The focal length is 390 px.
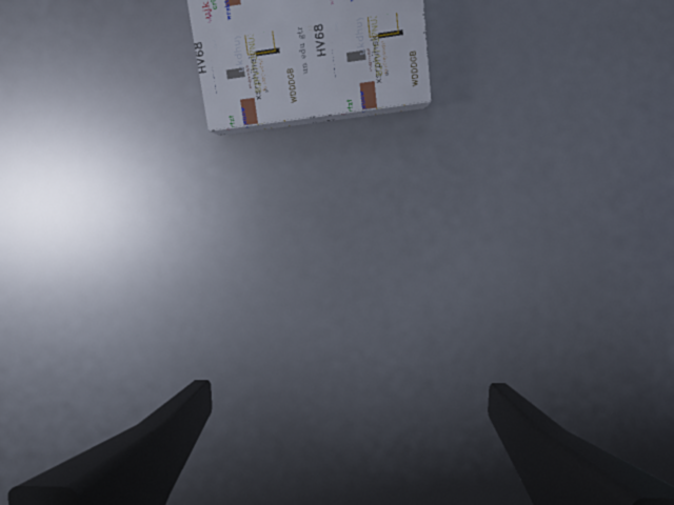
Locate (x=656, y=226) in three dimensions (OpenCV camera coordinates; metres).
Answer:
(0.292, -0.024, 0.360)

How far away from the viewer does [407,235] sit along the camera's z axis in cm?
37.3

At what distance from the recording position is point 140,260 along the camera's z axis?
391 mm

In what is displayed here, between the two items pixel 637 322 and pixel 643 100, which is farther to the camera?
pixel 637 322

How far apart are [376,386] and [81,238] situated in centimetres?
33.0

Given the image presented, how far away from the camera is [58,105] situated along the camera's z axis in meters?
0.371

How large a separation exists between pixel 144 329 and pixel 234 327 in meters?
0.093

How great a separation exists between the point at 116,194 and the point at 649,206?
1.634 ft

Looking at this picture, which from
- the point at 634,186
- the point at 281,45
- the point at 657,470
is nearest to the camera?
the point at 281,45

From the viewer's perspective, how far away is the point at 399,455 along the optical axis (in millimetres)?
411

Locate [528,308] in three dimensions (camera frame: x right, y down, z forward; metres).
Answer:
(0.184, 0.054, 0.379)

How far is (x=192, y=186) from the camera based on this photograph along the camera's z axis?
37.7 cm

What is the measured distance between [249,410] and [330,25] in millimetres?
373

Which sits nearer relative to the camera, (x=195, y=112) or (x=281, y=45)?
(x=281, y=45)

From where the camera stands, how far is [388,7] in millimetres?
317

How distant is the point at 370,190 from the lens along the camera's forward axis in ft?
1.209

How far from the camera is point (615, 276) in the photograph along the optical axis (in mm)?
369
